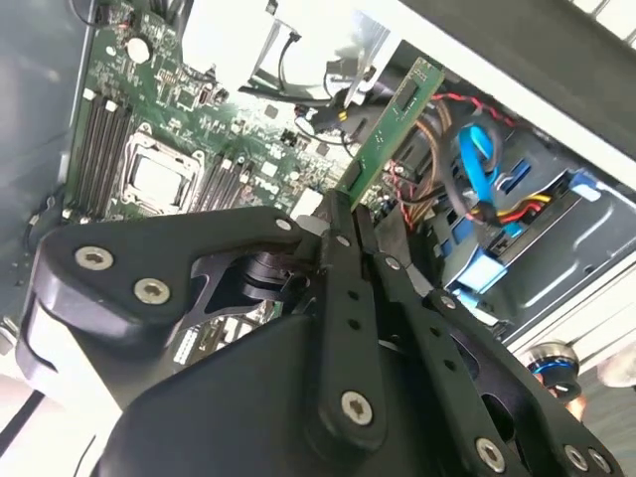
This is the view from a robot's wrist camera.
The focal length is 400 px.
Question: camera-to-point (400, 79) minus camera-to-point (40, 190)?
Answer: -14.2 cm.

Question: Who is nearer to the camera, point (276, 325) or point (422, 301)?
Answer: Point (276, 325).

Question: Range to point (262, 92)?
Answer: 34.4 cm.

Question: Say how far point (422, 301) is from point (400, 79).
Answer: 17.5 cm.

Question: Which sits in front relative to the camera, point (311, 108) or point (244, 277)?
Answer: Point (244, 277).

